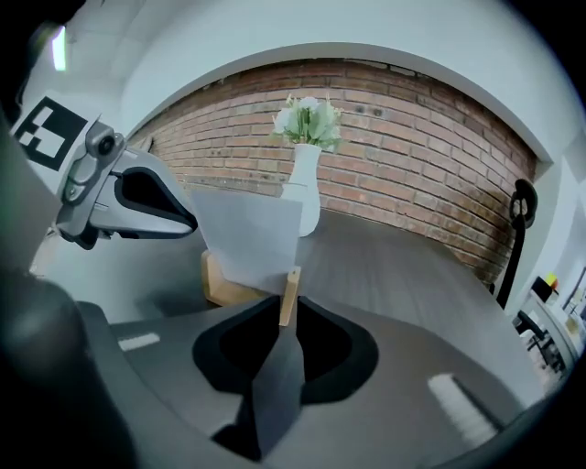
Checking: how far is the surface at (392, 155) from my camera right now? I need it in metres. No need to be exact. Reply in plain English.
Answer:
Along the camera's viewing axis, the surface at (392, 155) is 0.43 m out.
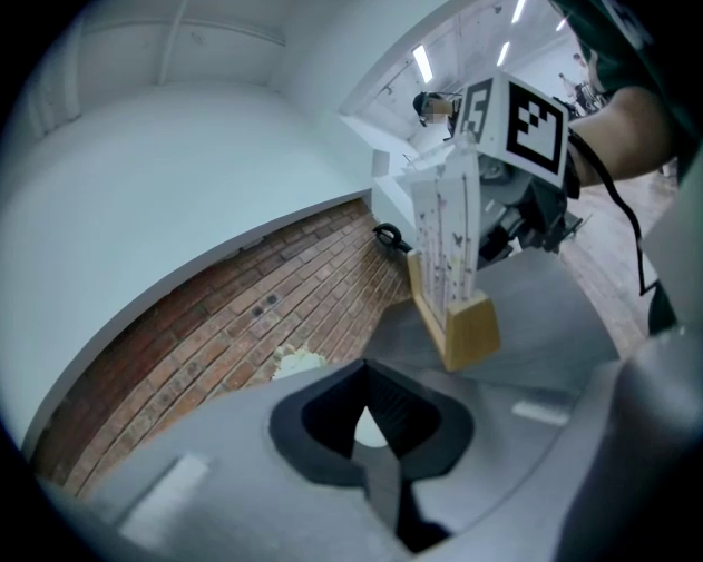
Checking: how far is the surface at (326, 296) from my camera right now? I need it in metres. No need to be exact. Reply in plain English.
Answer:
Along the camera's viewing axis, the surface at (326, 296) is 0.76 m out.
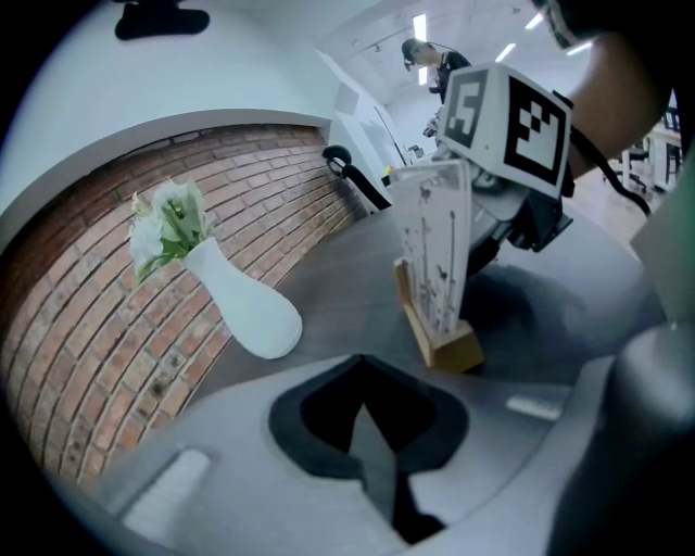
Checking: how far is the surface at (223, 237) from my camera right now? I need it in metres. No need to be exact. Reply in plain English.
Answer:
Along the camera's viewing axis, the surface at (223, 237) is 0.45 m out.
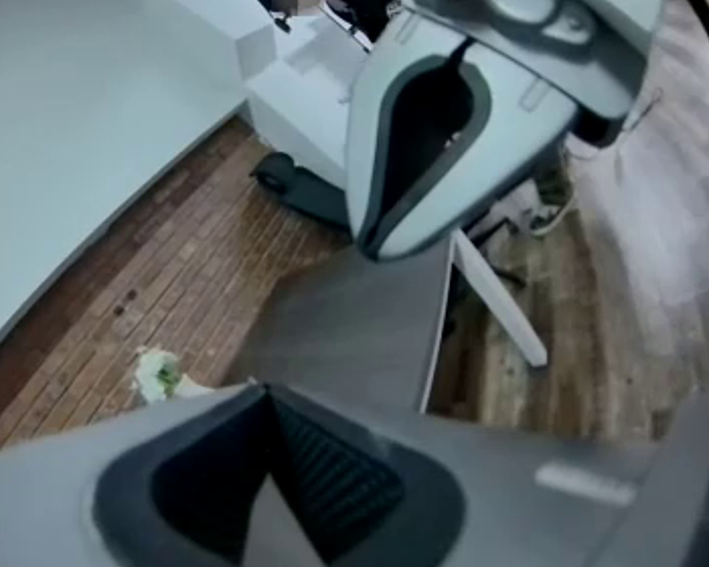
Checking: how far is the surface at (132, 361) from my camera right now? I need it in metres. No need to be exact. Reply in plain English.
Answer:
Along the camera's viewing axis, the surface at (132, 361) is 0.82 m out.
